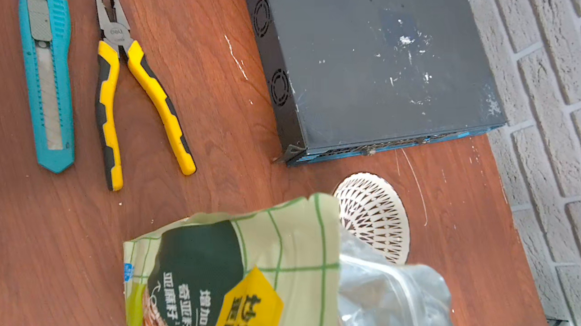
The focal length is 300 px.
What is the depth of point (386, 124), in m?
0.385
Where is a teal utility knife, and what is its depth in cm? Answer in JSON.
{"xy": [43, 6], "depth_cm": 25.3}
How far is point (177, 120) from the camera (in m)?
0.288
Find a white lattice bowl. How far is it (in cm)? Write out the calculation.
Location: (374, 218)
Endpoints: (339, 184), (409, 237)
Apparent span = √((409 - 339)² + (237 - 184)²) = 88 px
Physical span ≈ 10.8 cm
Depth = focal length × physical span / apparent span = 300 × 10.8 / 88 = 36.8 cm
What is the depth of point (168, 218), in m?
0.283
